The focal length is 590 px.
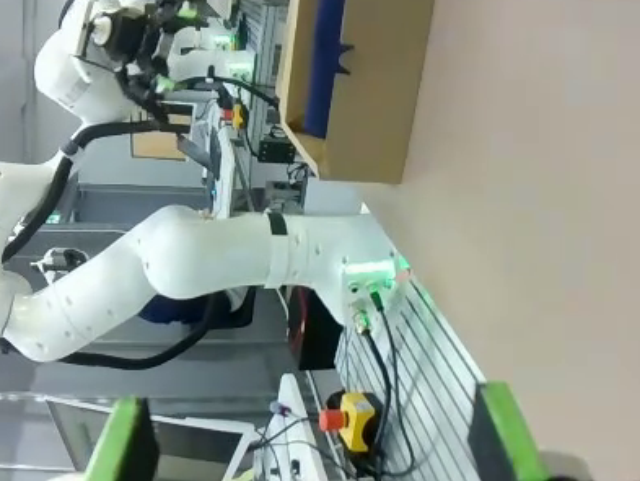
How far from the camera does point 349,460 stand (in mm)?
950

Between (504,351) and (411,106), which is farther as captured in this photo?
(411,106)

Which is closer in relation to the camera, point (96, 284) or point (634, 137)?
point (634, 137)

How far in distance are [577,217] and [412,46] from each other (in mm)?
264

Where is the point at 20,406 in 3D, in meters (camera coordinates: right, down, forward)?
(-1.829, 1.026, 3.163)

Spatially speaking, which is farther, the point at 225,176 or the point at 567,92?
the point at 225,176

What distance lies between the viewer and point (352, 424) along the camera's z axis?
927 millimetres

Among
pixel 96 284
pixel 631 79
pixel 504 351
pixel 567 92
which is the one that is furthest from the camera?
pixel 96 284

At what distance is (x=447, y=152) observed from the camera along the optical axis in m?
0.492

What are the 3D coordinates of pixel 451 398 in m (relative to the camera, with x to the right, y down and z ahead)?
(0.174, 0.205, 0.732)

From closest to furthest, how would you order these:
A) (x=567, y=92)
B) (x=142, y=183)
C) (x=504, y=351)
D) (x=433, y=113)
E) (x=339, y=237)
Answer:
(x=567, y=92), (x=504, y=351), (x=433, y=113), (x=339, y=237), (x=142, y=183)

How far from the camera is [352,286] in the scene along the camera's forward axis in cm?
88.9

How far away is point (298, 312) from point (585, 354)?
85.69 inches

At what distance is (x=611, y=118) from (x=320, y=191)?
2.236m

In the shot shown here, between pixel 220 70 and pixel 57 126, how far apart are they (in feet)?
11.647

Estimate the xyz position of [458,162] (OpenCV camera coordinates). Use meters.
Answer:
(0.116, -0.065, 0.477)

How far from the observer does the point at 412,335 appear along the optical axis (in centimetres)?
84.5

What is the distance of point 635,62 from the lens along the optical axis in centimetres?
28.0

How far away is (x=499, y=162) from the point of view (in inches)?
16.40

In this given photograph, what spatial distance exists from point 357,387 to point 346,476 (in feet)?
0.600

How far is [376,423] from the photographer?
940mm

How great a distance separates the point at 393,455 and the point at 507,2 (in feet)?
2.340

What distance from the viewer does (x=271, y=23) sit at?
2.141 meters
